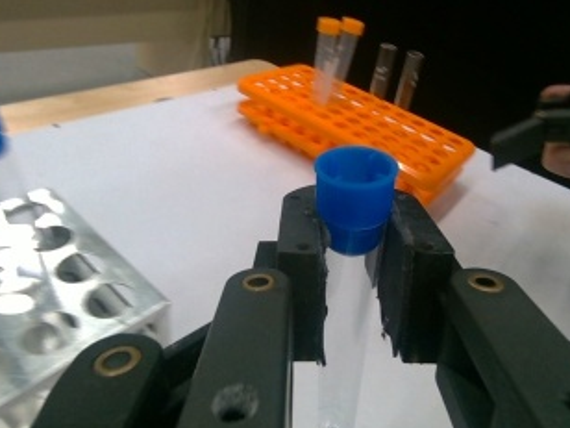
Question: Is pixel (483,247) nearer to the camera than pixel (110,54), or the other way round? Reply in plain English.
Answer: The nearer one is pixel (483,247).

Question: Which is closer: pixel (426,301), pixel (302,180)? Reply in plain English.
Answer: Pixel (426,301) is closer.

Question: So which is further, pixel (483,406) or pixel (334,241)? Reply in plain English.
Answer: Pixel (334,241) is further away.

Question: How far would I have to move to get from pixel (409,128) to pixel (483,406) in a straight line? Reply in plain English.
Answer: About 390 millimetres, straight-line.

